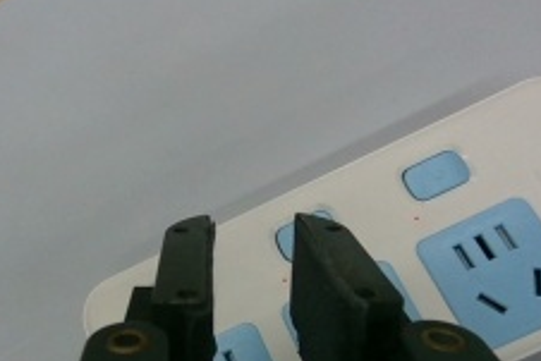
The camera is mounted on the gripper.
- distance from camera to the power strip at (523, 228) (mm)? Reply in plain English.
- The camera is separated from the power strip at (523, 228) by 144 mm.
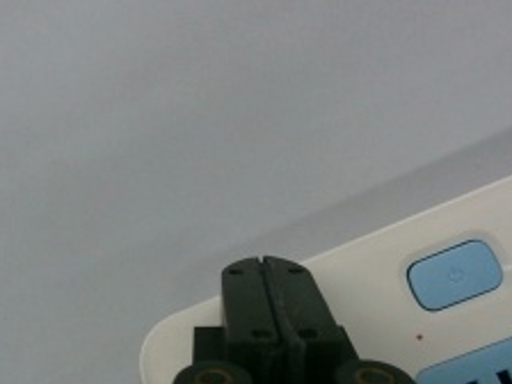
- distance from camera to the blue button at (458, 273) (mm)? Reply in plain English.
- The camera is separated from the blue button at (458, 273) by 105 mm.
